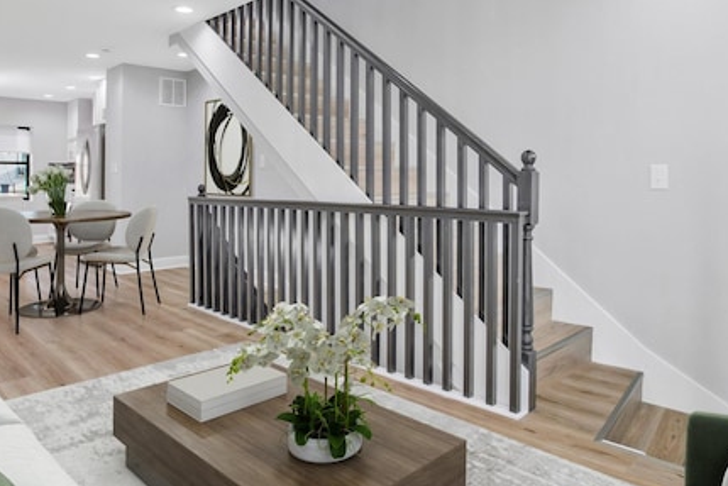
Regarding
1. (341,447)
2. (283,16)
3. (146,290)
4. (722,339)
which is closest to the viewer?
(341,447)

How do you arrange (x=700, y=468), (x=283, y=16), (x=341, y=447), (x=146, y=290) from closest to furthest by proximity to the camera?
(x=700, y=468) < (x=341, y=447) < (x=283, y=16) < (x=146, y=290)

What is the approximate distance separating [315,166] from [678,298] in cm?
230

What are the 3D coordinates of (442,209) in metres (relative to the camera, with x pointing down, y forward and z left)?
(-0.18, 2.83, -0.40)

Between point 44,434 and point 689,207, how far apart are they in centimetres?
330

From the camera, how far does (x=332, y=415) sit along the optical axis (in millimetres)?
1627

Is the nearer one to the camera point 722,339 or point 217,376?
point 217,376

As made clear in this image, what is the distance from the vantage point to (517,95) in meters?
3.62

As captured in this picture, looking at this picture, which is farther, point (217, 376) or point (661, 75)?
point (661, 75)

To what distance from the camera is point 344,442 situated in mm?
1596

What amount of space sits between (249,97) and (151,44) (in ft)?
6.93

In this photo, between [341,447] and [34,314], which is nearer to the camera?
[341,447]

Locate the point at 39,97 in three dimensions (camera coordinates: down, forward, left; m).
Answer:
(-2.44, 9.19, 5.39)

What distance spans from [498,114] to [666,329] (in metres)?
1.67

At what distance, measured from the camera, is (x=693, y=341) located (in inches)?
119

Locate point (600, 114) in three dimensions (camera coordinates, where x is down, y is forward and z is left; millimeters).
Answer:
(-775, 3260, -1416)

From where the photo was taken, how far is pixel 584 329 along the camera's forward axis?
330cm

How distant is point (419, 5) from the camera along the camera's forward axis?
4.15 meters

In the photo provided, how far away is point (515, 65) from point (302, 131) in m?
1.52

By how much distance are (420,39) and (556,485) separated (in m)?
3.23

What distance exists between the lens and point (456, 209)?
277 centimetres

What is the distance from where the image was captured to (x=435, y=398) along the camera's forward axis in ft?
9.29

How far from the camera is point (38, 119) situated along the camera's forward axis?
945cm
